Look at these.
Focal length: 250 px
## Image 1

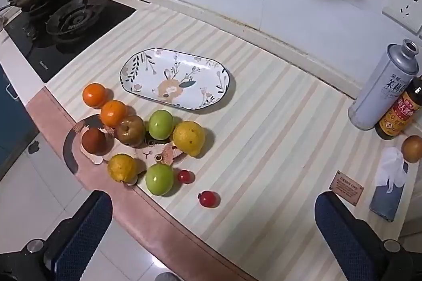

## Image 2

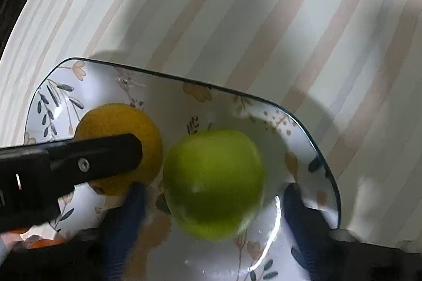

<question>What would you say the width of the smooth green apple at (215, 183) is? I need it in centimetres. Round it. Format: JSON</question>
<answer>{"result_cm": 5}</answer>
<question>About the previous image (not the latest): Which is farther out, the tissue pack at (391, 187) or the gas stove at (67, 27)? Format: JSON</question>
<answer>{"result": "gas stove"}</answer>
